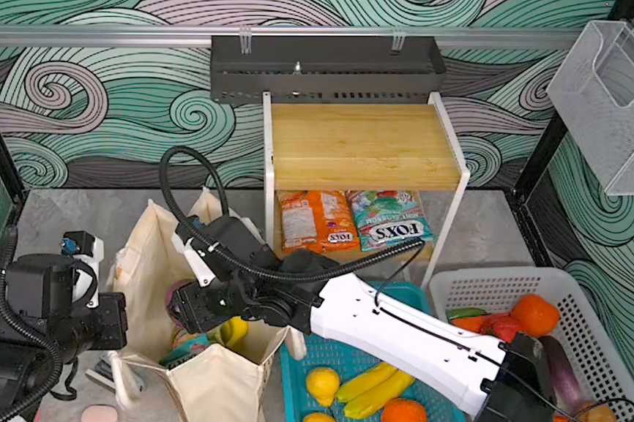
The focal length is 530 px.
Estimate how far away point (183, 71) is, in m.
1.04
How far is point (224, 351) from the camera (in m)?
0.66
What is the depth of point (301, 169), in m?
0.81
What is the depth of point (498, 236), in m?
1.17
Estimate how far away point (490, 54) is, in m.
1.02
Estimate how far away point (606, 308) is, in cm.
100.5
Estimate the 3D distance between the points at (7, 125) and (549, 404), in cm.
108.7
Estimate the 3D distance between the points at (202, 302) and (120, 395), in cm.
15.3
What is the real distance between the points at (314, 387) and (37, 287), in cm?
52.4
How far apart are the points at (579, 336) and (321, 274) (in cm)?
62.2
